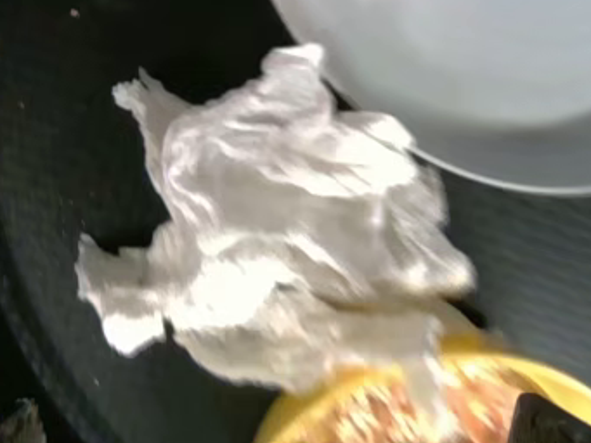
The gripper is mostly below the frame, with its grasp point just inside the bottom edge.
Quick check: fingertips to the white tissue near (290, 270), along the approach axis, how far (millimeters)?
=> 48 mm
